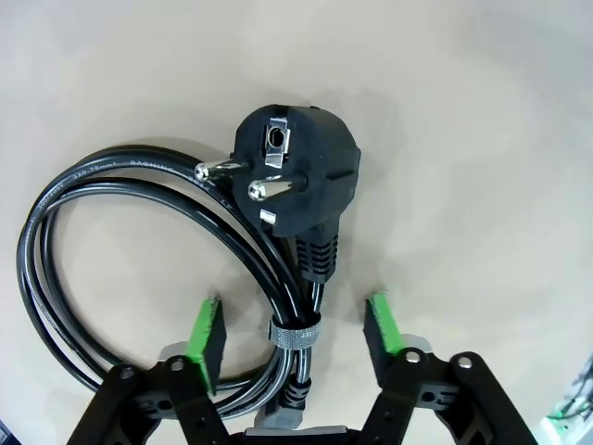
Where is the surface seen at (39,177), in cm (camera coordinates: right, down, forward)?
(-11.8, -2.3, 12.1)

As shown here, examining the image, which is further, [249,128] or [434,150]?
[434,150]

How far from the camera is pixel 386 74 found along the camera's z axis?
0.109 metres

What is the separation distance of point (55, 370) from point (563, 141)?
1.082 ft

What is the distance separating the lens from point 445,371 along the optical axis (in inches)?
3.85

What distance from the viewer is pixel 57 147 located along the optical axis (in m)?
0.116

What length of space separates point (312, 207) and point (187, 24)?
3.15 inches

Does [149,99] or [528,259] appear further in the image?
[528,259]

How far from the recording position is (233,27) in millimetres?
101

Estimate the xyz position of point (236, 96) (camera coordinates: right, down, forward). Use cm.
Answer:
(-2.1, -4.6, 11.2)

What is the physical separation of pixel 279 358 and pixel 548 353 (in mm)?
189

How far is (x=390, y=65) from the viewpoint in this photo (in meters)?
0.107

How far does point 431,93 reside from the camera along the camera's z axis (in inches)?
4.37

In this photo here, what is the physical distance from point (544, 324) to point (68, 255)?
0.892ft

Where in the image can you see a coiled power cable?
(296, 175)

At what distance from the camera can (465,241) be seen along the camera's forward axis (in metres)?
0.137

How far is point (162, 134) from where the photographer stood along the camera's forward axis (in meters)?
0.117

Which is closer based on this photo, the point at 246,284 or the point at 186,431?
the point at 186,431
